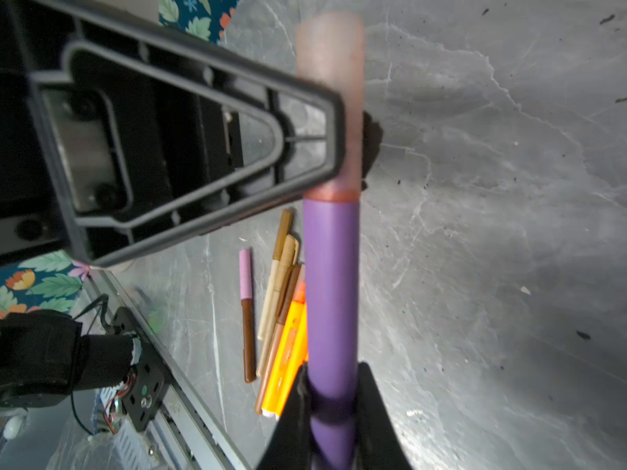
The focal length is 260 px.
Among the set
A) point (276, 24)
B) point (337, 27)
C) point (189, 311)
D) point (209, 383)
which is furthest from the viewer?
point (276, 24)

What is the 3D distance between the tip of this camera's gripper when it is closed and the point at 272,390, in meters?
0.182

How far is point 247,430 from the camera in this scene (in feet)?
0.887

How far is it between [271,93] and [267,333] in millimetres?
252

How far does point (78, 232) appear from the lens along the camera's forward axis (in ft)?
0.244

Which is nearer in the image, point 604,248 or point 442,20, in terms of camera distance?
point 604,248

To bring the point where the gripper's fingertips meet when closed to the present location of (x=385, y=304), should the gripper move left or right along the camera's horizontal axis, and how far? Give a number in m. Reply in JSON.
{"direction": "right", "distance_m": 0.057}

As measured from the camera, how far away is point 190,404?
1.074ft

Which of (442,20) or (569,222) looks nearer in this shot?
(569,222)

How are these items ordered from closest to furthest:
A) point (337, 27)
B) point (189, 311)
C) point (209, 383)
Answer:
point (337, 27) → point (209, 383) → point (189, 311)

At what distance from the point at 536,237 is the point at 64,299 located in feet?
2.675

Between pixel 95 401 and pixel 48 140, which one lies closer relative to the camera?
pixel 48 140

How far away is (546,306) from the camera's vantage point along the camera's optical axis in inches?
6.43

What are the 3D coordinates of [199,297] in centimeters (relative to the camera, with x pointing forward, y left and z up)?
(37.4, 15.4, -8.0)

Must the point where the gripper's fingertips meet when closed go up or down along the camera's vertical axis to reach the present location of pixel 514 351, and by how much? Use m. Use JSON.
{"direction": "down", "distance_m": 0.025}

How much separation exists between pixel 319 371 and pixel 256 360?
23.9cm

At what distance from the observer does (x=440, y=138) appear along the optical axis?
236 millimetres

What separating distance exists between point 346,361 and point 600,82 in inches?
10.51

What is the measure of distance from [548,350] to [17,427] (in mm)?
861

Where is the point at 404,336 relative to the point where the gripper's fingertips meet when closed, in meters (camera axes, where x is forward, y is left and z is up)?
(0.113, -0.067, -0.028)

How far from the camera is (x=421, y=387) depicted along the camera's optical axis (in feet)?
0.631

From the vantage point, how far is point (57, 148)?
0.067 m

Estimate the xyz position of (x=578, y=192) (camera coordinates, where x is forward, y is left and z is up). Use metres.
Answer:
(0.168, -0.183, 0.027)

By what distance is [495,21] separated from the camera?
236 millimetres

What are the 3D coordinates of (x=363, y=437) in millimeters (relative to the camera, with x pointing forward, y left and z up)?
(59, -11, -42)

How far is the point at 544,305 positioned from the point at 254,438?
26.9cm

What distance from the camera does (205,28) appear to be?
63.8 cm
